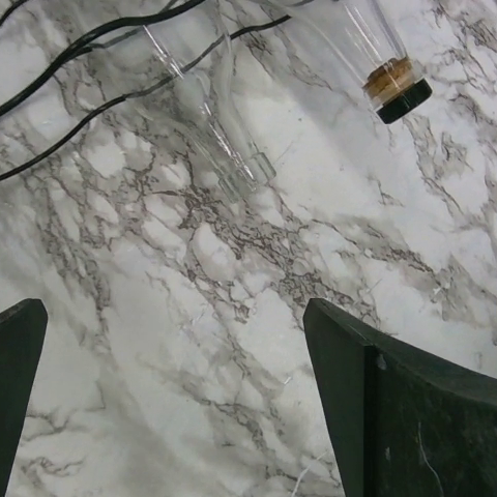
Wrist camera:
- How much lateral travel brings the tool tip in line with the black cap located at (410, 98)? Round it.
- right 5 in
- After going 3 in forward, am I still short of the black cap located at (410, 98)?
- yep
